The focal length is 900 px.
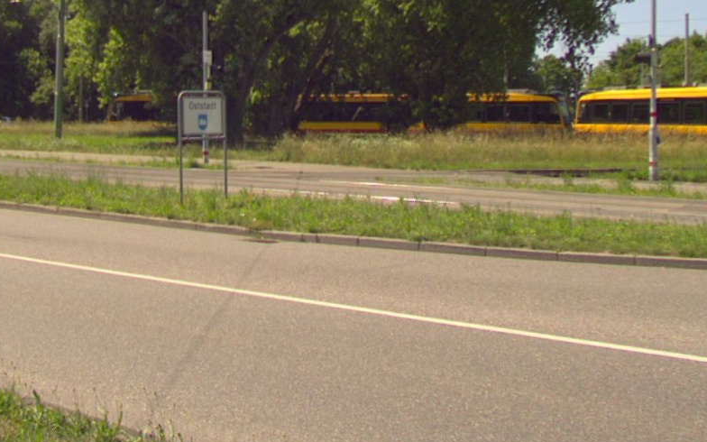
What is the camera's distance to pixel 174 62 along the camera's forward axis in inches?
1458

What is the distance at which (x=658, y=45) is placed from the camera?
22.2 metres

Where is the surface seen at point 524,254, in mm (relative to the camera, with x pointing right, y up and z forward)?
(1896, -346, 11027)

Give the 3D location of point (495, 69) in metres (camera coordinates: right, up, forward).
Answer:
(6.06, 6.44, 40.39)

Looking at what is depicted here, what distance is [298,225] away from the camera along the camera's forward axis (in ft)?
41.0

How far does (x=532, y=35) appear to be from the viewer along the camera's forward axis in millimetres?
40825

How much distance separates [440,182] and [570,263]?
37.2 ft

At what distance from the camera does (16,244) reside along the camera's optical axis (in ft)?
35.2

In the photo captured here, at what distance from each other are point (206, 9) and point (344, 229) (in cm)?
2571

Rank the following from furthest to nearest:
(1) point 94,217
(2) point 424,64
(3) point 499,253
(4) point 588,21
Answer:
(2) point 424,64
(4) point 588,21
(1) point 94,217
(3) point 499,253

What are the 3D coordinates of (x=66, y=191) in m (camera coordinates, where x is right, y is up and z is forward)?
(-5.04, 0.45, 15.36)

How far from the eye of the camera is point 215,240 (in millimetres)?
12070

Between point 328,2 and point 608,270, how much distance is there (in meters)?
28.6

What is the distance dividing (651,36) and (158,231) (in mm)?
14258

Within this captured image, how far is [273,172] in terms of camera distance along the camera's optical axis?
25248mm

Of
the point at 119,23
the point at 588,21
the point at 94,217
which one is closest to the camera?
the point at 94,217

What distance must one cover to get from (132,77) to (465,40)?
15.4 metres

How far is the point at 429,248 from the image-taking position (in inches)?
448

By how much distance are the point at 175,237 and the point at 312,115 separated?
4646cm

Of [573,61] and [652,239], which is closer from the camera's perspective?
[652,239]

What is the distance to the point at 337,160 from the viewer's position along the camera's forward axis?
89.3 feet

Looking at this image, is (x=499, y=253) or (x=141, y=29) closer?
(x=499, y=253)
